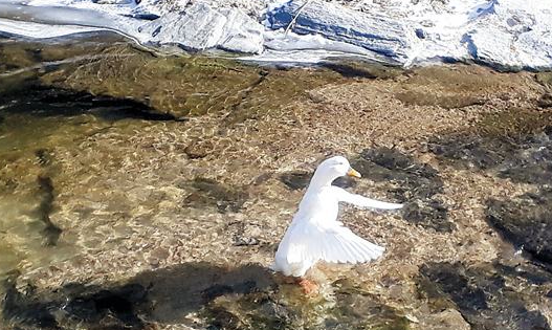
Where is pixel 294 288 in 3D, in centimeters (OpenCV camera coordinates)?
(12, 79, 431)

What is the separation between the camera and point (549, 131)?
5.77 m

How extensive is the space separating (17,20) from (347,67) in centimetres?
393

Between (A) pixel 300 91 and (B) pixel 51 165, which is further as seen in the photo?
(A) pixel 300 91

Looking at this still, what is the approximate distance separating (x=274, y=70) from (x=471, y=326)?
3.66 metres

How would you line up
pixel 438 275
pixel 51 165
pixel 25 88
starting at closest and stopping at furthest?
pixel 438 275, pixel 51 165, pixel 25 88

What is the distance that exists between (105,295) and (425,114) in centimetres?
332

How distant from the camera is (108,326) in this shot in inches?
155

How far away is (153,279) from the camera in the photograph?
431 centimetres

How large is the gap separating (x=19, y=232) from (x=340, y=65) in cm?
367

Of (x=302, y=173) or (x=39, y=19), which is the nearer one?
(x=302, y=173)

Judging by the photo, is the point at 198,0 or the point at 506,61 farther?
the point at 198,0

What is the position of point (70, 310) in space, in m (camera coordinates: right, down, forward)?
(-1.22, 0.87, 4.04)

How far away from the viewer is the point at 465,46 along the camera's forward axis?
22.9ft

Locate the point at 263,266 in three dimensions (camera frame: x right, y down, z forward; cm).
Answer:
(-8, 66, 442)

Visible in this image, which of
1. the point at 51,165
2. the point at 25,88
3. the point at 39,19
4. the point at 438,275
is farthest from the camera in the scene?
the point at 39,19

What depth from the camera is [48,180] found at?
16.9 feet

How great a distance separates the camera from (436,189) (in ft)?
16.7

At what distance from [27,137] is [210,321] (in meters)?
2.65

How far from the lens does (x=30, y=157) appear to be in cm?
542

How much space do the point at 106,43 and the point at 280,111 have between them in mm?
2414

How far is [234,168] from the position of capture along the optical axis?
5.38m

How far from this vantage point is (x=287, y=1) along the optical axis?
795 cm
